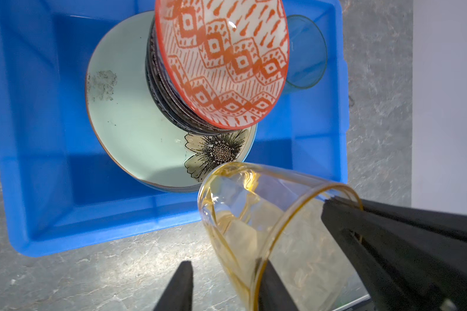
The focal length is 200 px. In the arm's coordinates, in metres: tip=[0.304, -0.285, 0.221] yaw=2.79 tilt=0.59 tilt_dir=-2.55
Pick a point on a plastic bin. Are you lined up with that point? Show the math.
Plastic bin: pixel (74, 202)
Going straight down, the gripper lands at: (177, 215)
Gap right in the image ≈ -0.108 m
Gap up in the image ≈ 0.003 m
Image right, in the arm's axes = (cos(yaw), sin(yaw)) = (cos(2.79), sin(2.79)) = (-0.939, 0.344)
Image up, in the arm's axes = (-sin(yaw), cos(yaw)) = (-0.344, -0.939)
Move = gap right · image right + gap up · image up = -0.108 · (-0.939, 0.344) + 0.003 · (-0.344, -0.939) = (0.100, -0.040) m
Goal = tip + move = (0.304, -0.285) + (0.100, -0.040) = (0.404, -0.325) m
Length of the move = √(0.100² + (-0.040)²) = 0.108 m
Lined up (within 0.02 m)? 0.108 ≥ 0.02, so no
